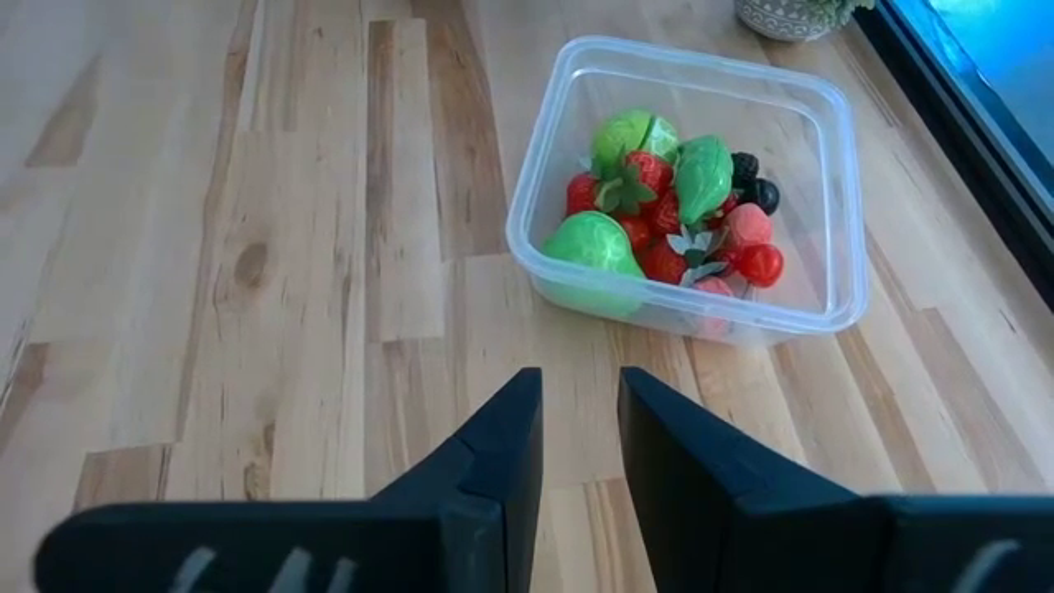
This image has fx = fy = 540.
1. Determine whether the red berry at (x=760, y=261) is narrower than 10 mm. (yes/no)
no
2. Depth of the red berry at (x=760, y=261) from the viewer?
304 mm
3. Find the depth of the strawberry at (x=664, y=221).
296 mm
